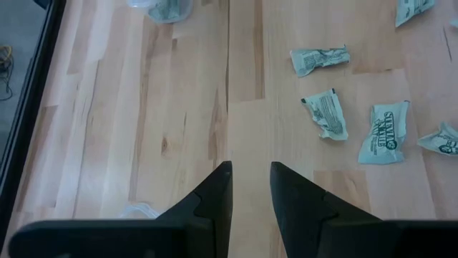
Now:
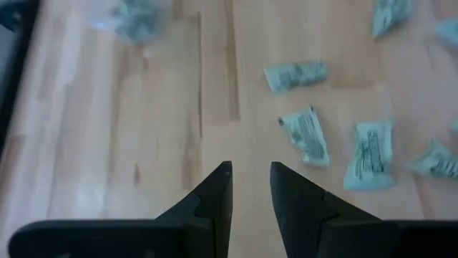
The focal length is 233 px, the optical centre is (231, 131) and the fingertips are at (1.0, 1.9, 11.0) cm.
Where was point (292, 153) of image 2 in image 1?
[312, 129]
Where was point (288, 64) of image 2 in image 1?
[313, 48]
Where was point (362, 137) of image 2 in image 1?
[379, 117]
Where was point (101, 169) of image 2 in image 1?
[130, 140]
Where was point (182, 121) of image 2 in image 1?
[209, 98]
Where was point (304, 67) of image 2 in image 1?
[328, 52]
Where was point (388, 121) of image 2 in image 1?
[405, 104]
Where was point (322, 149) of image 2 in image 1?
[341, 126]
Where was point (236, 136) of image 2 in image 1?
[260, 113]
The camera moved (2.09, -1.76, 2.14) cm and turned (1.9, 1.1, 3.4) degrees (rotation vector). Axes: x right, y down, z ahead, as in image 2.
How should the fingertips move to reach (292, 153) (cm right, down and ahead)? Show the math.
In image 1: (312, 129)
Lens distortion: small
Without the rotation = (312, 129) rotated by (-1.9, -1.1, -3.4) degrees = (307, 132)
Parallax in y = 132 - 153 = -21 px
Pixels from centre = 132 - 131 = 1 px
Depth = (focal length * move down - pixels from centre * move ahead) / parallax = (233 * (-1.76) - 1 * 2.14) / (-21) = (-410.08 - 2.14) / (-21) = -412.22 / (-21) = 19.6 cm
Right of the camera = (x - centre x) * depth / focal length = (292 - 231) * 19.6 / 233 = 5.1 cm
Down from the camera = (y - centre y) * depth / focal length = (153 - 131) * 19.6 / 233 = 1.9 cm
From the fingertips = (right, down, depth) - fingertips = (5.1, 1.9, 19.6) - (1.0, 1.9, 11.0) = (4.1, 0.0, 8.6) cm
Would closing now pinch that exact spot? no
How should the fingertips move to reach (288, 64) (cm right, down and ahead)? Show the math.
In image 1: (313, 48)
Lens distortion: small, but the shift is too small to rely on once the turn is undone
Estimated depth: about 22.0 cm
Right of the camera = (x - centre x) * depth / focal length = (288 - 231) * 22.0 / 233 = 5.4 cm
Down from the camera = (y - centre y) * depth / focal length = (64 - 131) * 22.0 / 233 = -6.3 cm
From the fingertips = (right, down, depth) - fingertips = (5.4, -6.3, 22.0) - (1.0, 1.9, 11.0) = (4.4, -8.2, 11.0) cm
Would closing now pinch that exact spot? no
